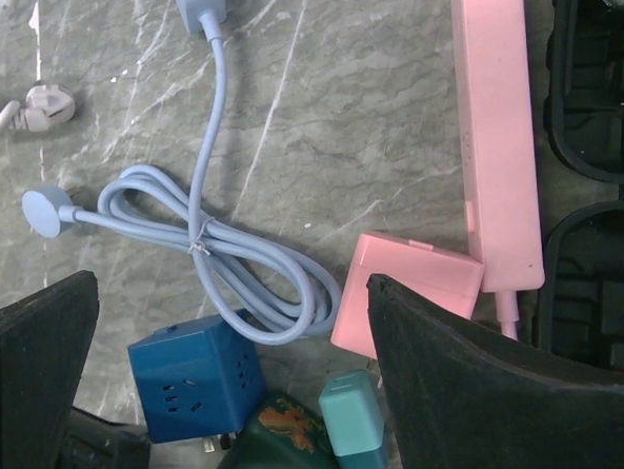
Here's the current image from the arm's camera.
If this image is rotated 90 degrees clockwise, would the pink power strip at (510, 143) end up below or above the gripper?
Answer:
below
For a person standing where the camera is and facing the same way, which hand, left or right, is farther from the pink adapter at (439, 273)?
Answer:
left
Is the tool case at (612, 289)'s pixel x-coordinate less than half the image width?
Answer:
no
For the part of the tool case at (612, 289) to be deleted by the crop, which half of the frame should be trimmed off, left or right?
Answer:
right
